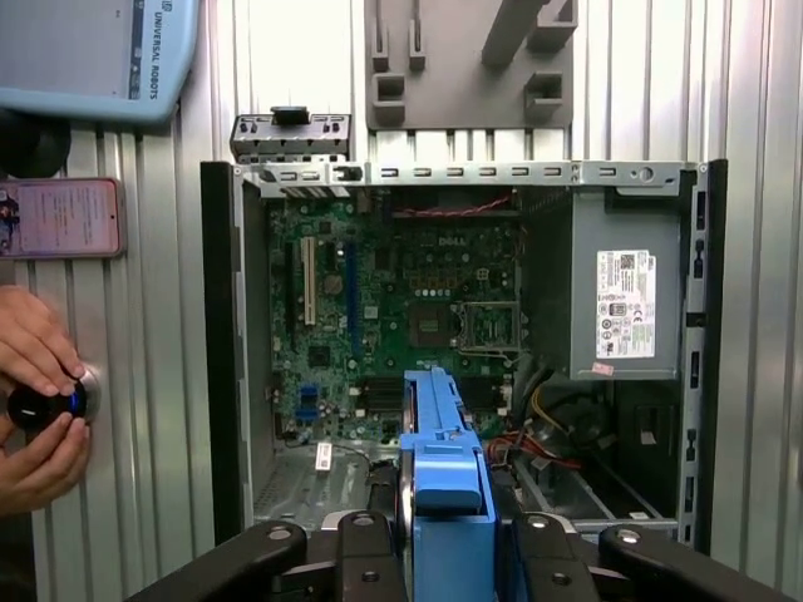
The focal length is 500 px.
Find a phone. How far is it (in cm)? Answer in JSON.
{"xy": [68, 218], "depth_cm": 49.5}
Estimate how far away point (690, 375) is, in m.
0.35
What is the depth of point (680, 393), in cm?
35.6
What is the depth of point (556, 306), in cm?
38.8
